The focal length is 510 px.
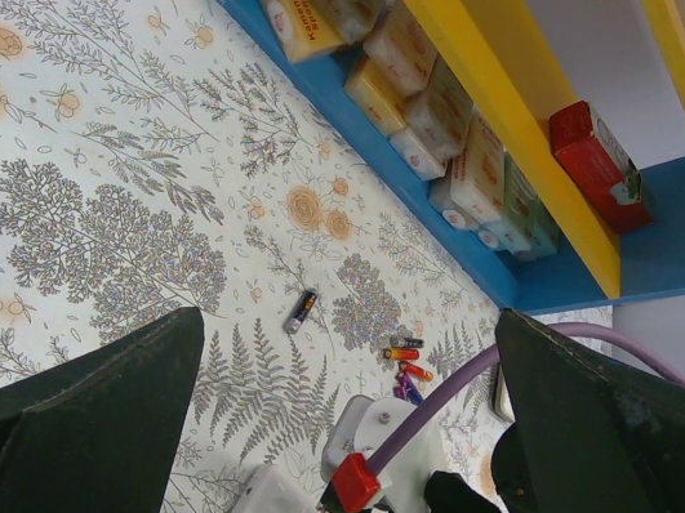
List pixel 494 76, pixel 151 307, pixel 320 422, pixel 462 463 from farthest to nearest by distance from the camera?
1. pixel 462 463
2. pixel 494 76
3. pixel 320 422
4. pixel 151 307

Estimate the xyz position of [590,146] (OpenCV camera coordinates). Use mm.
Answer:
(236, -105, 475)

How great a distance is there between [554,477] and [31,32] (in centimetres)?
35.4

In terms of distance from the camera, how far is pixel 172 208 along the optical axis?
0.35 meters

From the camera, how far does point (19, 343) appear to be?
0.27m

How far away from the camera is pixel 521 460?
0.626 feet

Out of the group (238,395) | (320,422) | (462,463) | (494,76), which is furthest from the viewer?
(462,463)

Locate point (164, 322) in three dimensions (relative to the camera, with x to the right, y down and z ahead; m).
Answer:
(-0.046, 0.017, 0.131)

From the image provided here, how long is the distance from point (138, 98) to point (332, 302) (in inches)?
8.51

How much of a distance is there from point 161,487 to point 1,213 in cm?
22.1

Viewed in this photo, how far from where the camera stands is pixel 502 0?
484 mm

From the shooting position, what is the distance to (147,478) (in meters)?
0.11

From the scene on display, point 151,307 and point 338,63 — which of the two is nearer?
point 151,307

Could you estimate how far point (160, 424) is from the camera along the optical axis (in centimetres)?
12.1

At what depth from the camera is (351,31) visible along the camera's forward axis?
450mm

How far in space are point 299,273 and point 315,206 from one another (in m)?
0.07

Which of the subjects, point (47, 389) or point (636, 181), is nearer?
point (47, 389)

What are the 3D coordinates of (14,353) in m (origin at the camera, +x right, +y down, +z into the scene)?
(-0.170, 0.051, 0.264)

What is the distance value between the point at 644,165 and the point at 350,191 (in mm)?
561

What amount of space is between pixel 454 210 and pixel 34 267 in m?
0.41

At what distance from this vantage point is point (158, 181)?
34.3 centimetres

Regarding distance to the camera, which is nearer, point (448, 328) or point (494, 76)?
point (494, 76)

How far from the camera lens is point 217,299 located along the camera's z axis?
356mm
